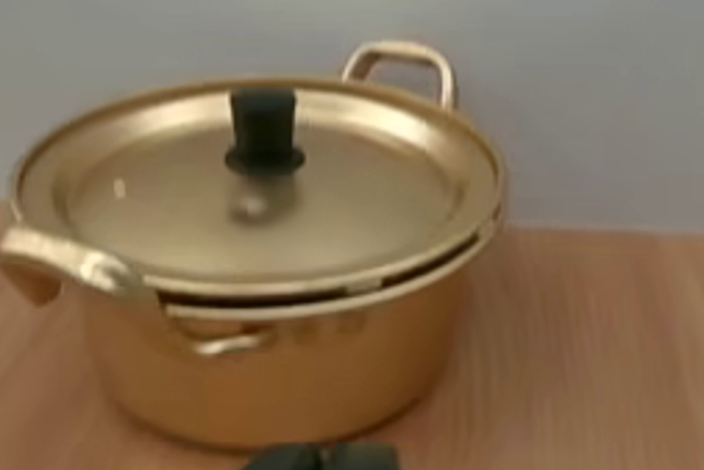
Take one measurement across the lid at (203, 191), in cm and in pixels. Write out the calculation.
Actual size ≈ 16.0 cm
Opposite edges: (15, 191), (502, 191)
Size in the image = 502 − 15 = 487 px
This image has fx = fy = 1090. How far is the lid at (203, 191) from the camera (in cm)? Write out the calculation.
Depth = focal length × actual size / size in the image = 1090 × 16.0 / 487 = 35.8 cm
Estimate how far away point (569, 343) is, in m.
0.418
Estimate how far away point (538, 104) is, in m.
0.481
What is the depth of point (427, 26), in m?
0.468
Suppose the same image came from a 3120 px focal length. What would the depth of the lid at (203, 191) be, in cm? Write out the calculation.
Depth = focal length × actual size / size in the image = 3120 × 16.0 / 487 = 102.5 cm
